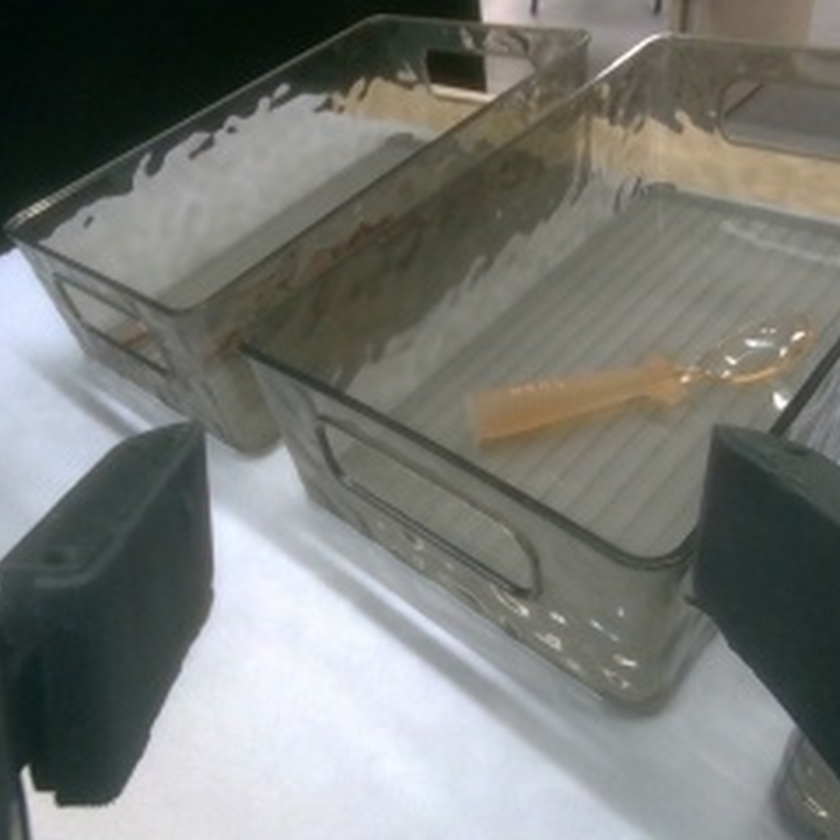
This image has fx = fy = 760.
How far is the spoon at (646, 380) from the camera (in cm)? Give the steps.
Actual span ≈ 14.0 cm
Edges: (475, 424), (814, 338)
Span in pixels = √((814 − 475)² + (424 − 338)²) = 350 px
Depth = focal length × actual span ÷ span in pixels = 760 × 14.0 ÷ 350 = 30.4 cm
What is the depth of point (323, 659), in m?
0.24
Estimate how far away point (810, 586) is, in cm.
7.7
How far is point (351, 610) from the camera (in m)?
0.26
